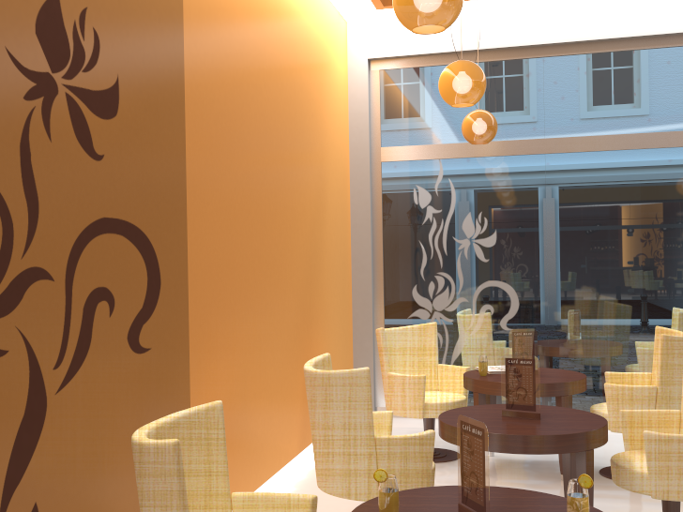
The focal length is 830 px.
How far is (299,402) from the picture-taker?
6243 mm

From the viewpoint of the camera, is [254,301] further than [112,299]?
Yes

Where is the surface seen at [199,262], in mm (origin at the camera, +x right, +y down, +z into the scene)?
(-755, 32, 4384)

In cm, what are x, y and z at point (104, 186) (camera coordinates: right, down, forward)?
(-98, -29, 341)

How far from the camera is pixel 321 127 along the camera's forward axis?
707 centimetres

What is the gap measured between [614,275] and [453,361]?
5.50 feet

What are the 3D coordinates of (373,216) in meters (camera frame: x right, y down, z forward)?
(0.31, -0.39, 8.18)

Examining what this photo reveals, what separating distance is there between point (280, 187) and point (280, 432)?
171 centimetres

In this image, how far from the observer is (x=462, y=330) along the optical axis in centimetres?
800

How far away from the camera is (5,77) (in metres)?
2.76

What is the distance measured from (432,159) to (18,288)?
5714mm

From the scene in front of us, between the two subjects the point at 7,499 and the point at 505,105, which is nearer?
the point at 7,499

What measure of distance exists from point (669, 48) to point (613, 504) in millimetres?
4334

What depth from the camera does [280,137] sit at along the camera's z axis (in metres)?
5.88

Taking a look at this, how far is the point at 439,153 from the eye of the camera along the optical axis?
26.4ft

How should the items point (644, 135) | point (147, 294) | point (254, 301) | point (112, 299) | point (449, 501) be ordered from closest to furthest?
point (449, 501) → point (112, 299) → point (147, 294) → point (254, 301) → point (644, 135)

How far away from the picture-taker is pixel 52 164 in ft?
9.94

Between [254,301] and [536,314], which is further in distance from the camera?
[536,314]

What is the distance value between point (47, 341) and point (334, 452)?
170 centimetres

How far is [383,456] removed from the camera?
4.06 meters

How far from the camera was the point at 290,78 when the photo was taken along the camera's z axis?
6165mm

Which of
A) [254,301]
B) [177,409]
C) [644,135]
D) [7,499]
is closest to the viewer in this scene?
[7,499]

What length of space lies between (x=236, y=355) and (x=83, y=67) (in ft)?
7.13
